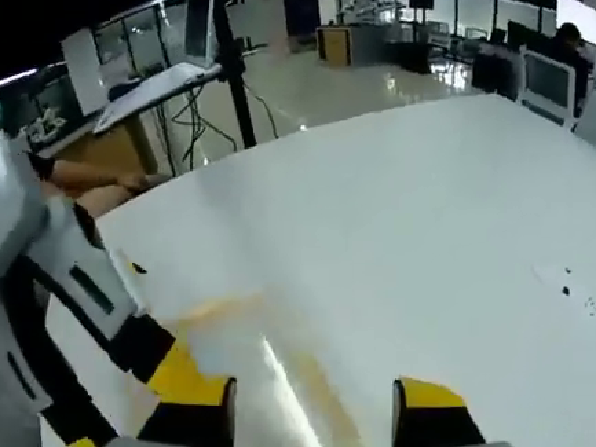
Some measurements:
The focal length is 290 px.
Distance from camera to the table at (x=487, y=233): does it exceed 0.5m? No.
Looking at this photo, what's the depth of the container at (x=281, y=418)? I need it in m. 0.18m.
I'd like to know which is nearer the camera: the spot at (x=481, y=69) or the spot at (x=432, y=35). The spot at (x=481, y=69).
From the container at (x=281, y=418), how far is the table at (x=487, y=233)? I need it in m. 0.29m.
Tell me how far it is between the spot at (x=212, y=290) and the spot at (x=274, y=50). I need it in m. 5.26m.
please estimate depth for the spot at (x=320, y=79)
I need it in m. 3.32m.
How far away does the spot at (x=123, y=62) sit from the point where this was shot? I need it in m. 3.58m.
Estimate the camera's range to the spot at (x=274, y=50). I need it in m. 4.47m.
